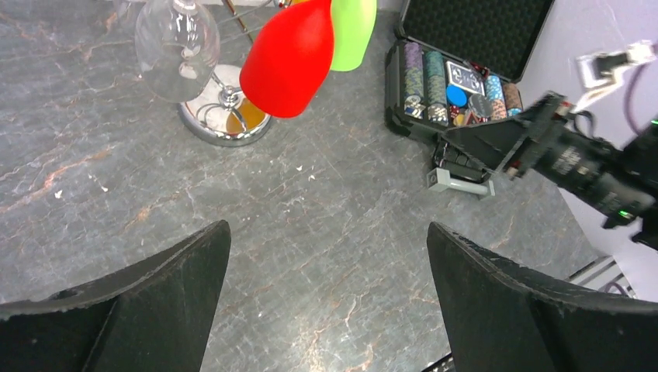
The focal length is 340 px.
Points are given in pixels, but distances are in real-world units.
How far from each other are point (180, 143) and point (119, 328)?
1.517 ft

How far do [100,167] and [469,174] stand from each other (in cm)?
61.2

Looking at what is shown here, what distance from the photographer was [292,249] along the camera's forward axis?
488mm

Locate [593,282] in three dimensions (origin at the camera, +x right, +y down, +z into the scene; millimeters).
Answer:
(545, 201, 696)

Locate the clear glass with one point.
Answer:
(177, 48)

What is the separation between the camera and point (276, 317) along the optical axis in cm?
44.4

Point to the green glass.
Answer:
(353,31)

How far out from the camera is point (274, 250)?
18.82 inches

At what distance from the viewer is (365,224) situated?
0.548 m

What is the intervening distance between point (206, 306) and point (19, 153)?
45.5 centimetres

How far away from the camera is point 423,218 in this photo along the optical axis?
1.961 ft

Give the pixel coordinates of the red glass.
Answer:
(289, 58)

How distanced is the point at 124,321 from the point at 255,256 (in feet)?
1.324

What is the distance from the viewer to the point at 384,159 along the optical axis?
2.024ft

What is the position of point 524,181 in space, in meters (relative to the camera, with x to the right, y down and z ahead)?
(0.422, -0.012, 0.741)

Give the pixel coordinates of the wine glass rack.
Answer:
(217,124)

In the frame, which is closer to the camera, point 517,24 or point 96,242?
point 96,242

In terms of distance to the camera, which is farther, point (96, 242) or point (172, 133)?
point (172, 133)

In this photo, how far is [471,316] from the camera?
0.102 meters

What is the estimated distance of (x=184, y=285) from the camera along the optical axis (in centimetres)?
10.1

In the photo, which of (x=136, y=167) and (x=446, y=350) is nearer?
(x=136, y=167)
